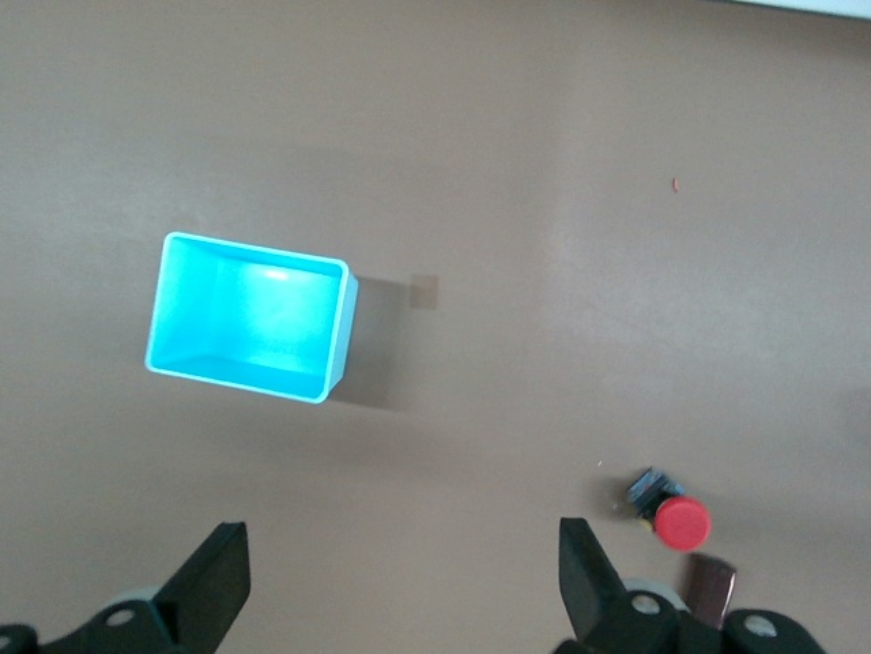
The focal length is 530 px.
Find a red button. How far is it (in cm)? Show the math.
Pixel: (682, 523)
Edges: (663, 503), (702, 542)
Span in pixels = sqrt((702 - 663)**2 + (542 - 503)**2) = 55 px
Real span ~ 4.0 cm
Distance = focal length * real span / span in pixels = 530 * 4.0 / 55 = 38.5 cm
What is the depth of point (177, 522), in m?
0.48
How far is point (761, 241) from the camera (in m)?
0.44
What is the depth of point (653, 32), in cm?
44.3
